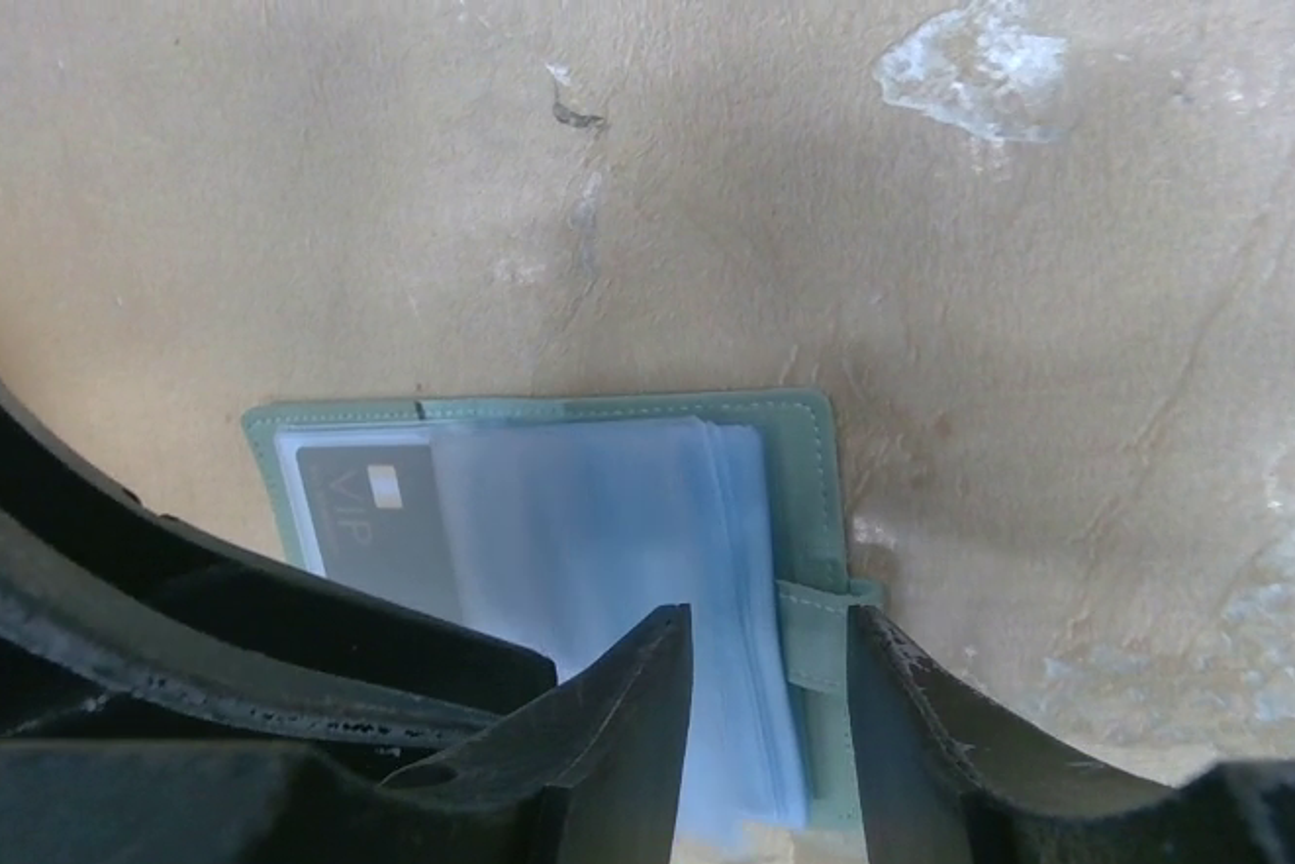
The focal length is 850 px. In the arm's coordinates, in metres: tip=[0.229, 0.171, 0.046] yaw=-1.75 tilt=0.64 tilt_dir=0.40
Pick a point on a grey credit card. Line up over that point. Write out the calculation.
Grey credit card: at (369, 484)
Going straight down, the gripper lands at: (826, 564)
Gap right in the picture ≈ -0.120 m
Gap up in the picture ≈ 0.006 m
Picture right, in the arm's axes = (cos(yaw), sin(yaw)) = (cos(-1.75), sin(-1.75)) = (-0.178, -0.984)
Picture up, in the arm's axes = (-sin(yaw), cos(yaw)) = (0.984, -0.178)
Move = gap right * picture right + gap up * picture up = -0.120 * (-0.178, -0.984) + 0.006 * (0.984, -0.178) = (0.027, 0.117) m
Target = tip + move = (0.229, 0.171) + (0.027, 0.117) = (0.256, 0.288) m
Distance to move = sqrt(0.027^2 + 0.117^2) = 0.120 m
Lined up already (within 0.02 m)? 0.120 >= 0.02, so no
